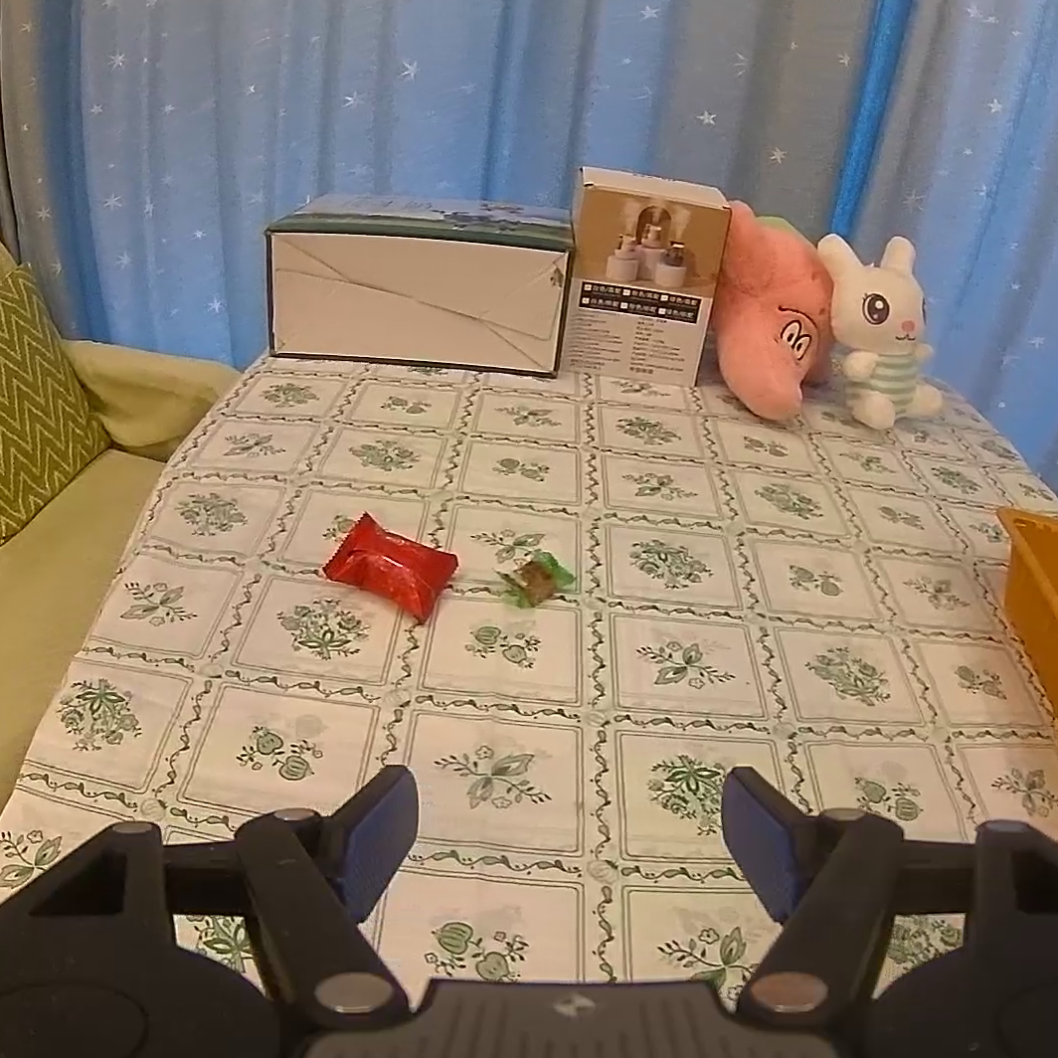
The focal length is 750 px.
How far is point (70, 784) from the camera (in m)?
0.290
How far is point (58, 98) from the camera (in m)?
0.834
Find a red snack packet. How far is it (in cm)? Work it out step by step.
Position in the image: (379, 561)
Edges: (377, 593), (404, 538)
Size in pixels = √((404 − 377)² + (593 − 538)²) = 61 px
Real size ≈ 3.5 cm
Depth = focal length × real size / size in pixels = 750 × 3.5 / 61 = 43.0 cm
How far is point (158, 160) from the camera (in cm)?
92.9
